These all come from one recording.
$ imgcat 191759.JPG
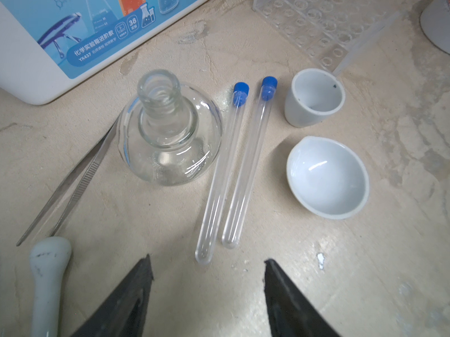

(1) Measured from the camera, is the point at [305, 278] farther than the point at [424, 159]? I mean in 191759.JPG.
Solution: No.
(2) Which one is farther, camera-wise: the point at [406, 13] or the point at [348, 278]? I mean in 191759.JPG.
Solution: The point at [406, 13].
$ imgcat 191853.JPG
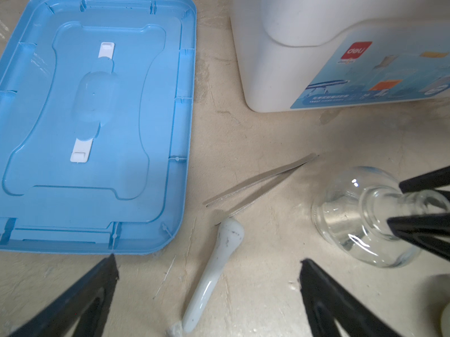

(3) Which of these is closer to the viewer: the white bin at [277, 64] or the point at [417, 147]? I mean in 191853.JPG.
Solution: The white bin at [277, 64].
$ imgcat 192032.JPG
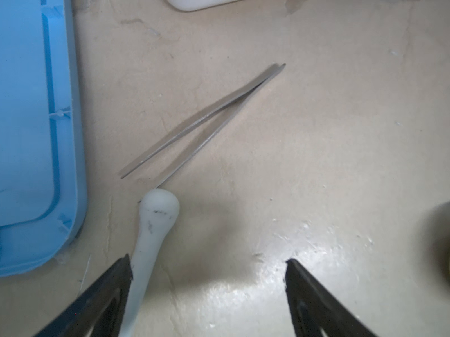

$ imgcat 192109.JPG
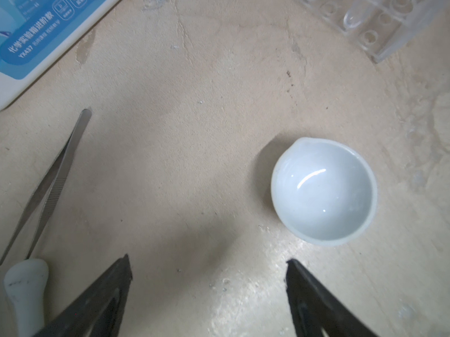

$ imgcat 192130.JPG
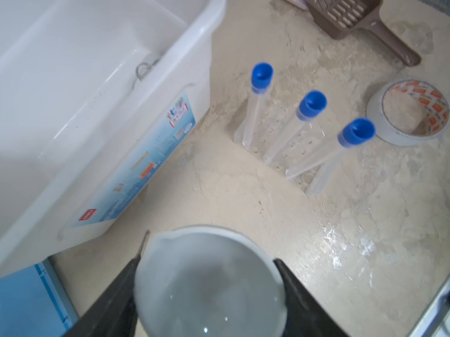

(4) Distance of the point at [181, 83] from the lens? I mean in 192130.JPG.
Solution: Around 18.6cm.
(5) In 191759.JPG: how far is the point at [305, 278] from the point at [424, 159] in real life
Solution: Around 16.4cm.
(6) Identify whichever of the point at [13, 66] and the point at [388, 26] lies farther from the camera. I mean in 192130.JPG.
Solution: The point at [388, 26].
